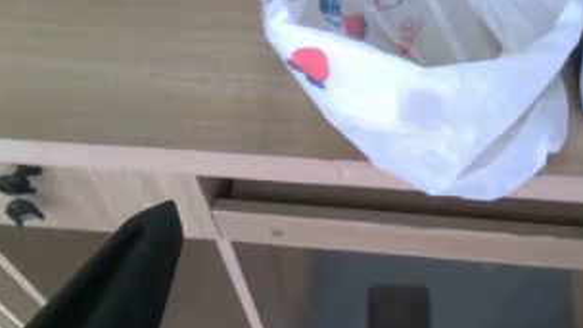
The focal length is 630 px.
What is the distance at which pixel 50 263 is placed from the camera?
0.845m

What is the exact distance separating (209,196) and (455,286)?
0.743 metres

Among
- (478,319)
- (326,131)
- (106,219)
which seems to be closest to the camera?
(326,131)

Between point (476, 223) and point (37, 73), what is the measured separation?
1.284 ft

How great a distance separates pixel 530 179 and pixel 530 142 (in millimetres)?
33

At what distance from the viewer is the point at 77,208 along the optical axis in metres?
0.603

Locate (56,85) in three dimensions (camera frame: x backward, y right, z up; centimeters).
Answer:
(-55.4, -18.9, 6.1)

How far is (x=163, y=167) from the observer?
0.510 meters

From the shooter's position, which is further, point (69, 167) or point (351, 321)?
point (351, 321)

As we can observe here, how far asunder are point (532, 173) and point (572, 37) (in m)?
0.110

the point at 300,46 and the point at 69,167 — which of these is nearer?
the point at 300,46

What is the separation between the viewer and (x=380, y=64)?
15.63 inches

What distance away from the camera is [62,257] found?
869mm

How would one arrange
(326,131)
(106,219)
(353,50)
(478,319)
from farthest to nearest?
(478,319) → (106,219) → (326,131) → (353,50)

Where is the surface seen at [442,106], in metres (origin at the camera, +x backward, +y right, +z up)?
(-0.398, 0.095, 0.035)

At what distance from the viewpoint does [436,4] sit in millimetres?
577

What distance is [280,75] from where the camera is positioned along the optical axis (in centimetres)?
53.7

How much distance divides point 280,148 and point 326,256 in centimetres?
79.6

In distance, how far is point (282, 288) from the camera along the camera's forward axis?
92.1 centimetres

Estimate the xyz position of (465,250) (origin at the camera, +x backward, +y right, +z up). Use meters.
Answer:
(-0.566, 0.160, -0.079)

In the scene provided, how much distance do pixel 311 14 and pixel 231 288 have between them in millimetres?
681

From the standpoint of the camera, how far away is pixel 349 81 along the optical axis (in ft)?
1.334

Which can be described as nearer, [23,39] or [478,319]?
[23,39]
